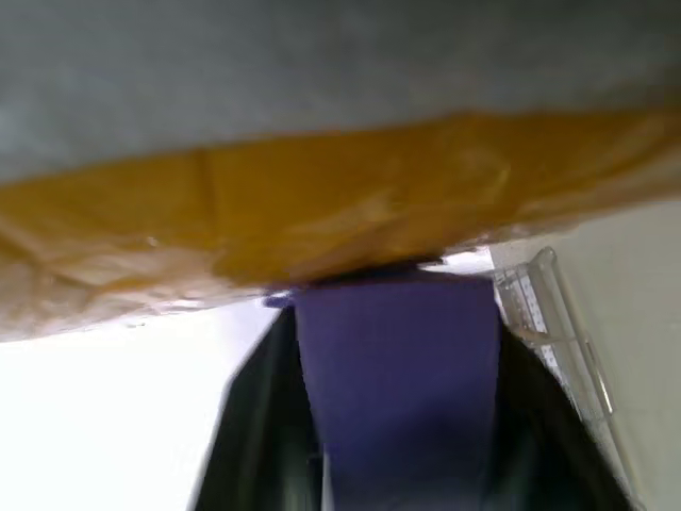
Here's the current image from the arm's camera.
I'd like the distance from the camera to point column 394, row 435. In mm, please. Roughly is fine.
62 mm
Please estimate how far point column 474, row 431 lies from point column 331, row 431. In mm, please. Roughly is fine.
21 mm
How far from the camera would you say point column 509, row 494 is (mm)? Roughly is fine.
62 mm
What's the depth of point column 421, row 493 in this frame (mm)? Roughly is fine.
64 mm
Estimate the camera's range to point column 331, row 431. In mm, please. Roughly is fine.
63 mm
